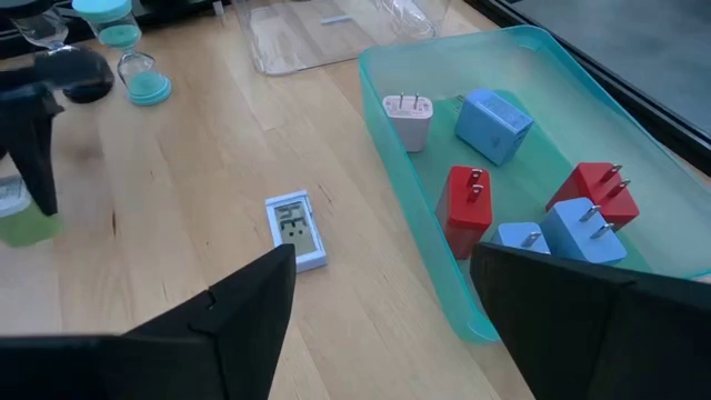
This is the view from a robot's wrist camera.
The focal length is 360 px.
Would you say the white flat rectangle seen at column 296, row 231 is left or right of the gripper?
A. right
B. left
B
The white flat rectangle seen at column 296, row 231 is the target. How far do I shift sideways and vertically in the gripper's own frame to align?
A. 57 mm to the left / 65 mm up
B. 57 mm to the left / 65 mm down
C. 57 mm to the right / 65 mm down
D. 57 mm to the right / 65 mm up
B
